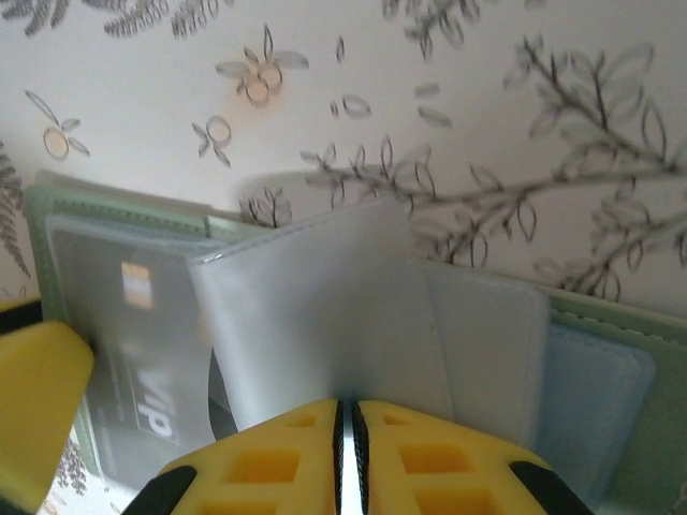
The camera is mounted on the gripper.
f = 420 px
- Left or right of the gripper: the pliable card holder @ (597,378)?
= right
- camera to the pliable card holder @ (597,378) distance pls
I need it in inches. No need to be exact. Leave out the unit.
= 3
